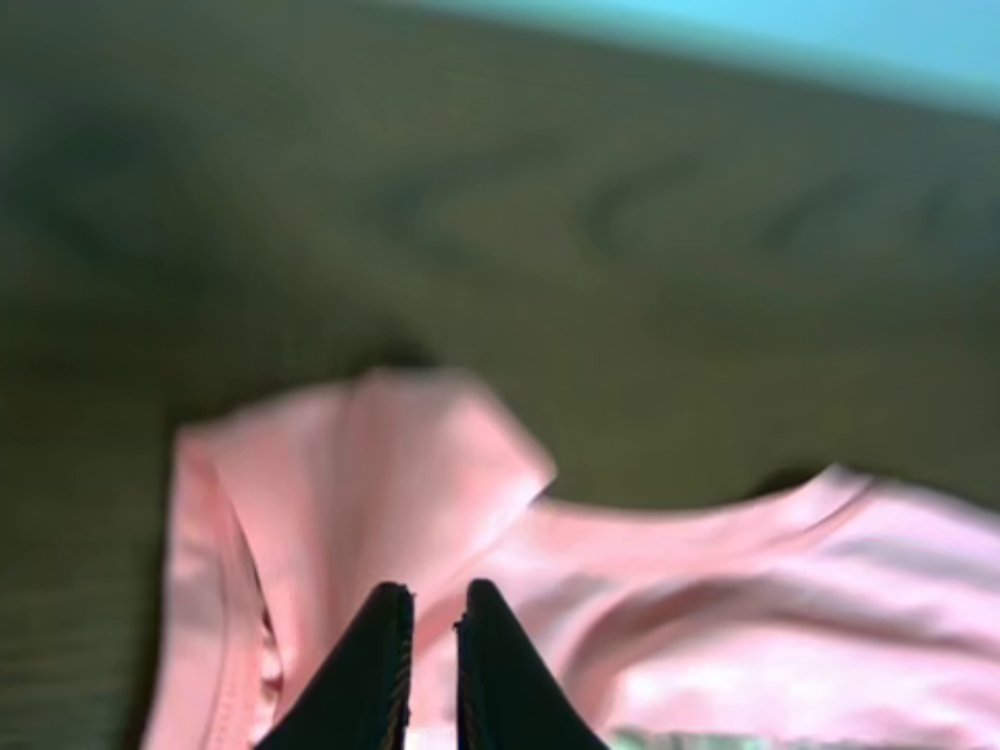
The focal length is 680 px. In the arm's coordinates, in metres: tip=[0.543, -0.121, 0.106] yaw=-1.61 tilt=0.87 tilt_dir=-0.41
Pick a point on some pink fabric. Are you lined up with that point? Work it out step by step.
Pink fabric: at (840, 611)
Going straight down, the gripper lands at: (266, 614)
Offset right in the image ~ 0.237 m
Offset up in the image ~ 0.003 m
Image right, in the arm's axes = (cos(yaw), sin(yaw)) = (cos(-1.61), sin(-1.61)) = (-0.039, -0.999)
Image up, in the arm's axes = (-sin(yaw), cos(yaw)) = (0.999, -0.039)
Move = offset right * image right + offset up * image up = 0.237 * (-0.039, -0.999) + 0.003 * (0.999, -0.039) = (-0.006, -0.237) m
New position = tip + move = (0.543, -0.121) + (-0.006, -0.237) = (0.537, -0.358) m
Length of the move = sqrt((-0.006)**2 + (-0.237)**2) = 0.237 m
Lined up (within 0.02 m)? 0.237 >= 0.02, so no
